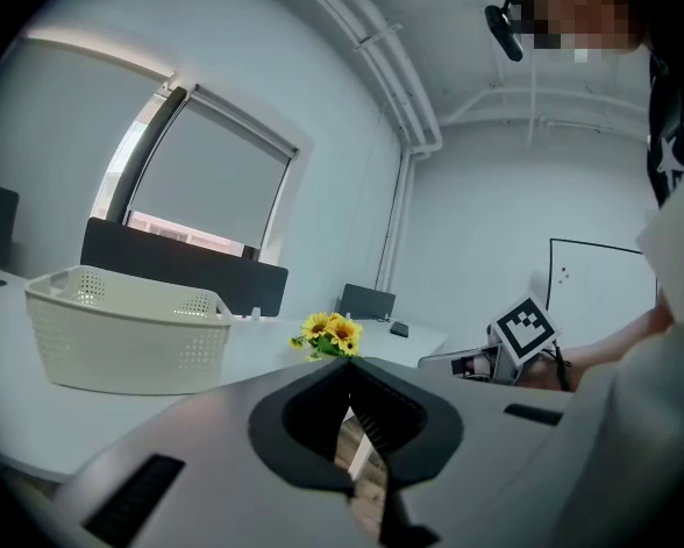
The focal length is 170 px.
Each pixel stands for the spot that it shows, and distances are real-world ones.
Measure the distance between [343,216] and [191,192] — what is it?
0.891 metres

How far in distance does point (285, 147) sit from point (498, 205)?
6.394ft

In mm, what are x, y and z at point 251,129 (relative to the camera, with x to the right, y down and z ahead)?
(-499, -791, 742)

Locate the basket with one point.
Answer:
(132,331)

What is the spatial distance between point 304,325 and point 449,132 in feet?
9.105

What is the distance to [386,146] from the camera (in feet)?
4.851

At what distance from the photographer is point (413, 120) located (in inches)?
51.40

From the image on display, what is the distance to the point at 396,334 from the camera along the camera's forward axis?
1052mm

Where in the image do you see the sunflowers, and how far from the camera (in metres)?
[332,335], 0.371 metres

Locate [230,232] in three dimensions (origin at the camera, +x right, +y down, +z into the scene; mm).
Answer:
(-575, -216, 813)

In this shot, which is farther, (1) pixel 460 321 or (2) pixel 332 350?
(1) pixel 460 321

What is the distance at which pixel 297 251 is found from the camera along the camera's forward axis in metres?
0.920

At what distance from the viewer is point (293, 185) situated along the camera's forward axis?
89.3 centimetres

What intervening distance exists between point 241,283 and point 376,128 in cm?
167.0

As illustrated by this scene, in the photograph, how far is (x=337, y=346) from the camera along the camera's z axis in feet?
1.193

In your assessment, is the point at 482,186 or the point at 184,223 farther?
the point at 482,186

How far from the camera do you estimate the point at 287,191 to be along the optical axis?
3.019 ft

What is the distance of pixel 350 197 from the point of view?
118.6 cm

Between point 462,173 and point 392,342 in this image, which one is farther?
point 462,173
